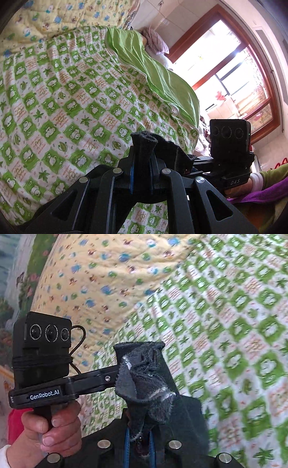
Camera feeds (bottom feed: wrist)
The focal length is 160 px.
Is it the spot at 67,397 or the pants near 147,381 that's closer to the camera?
The pants near 147,381.

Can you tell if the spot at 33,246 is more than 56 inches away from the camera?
No.

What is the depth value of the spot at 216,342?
11.5 inches.

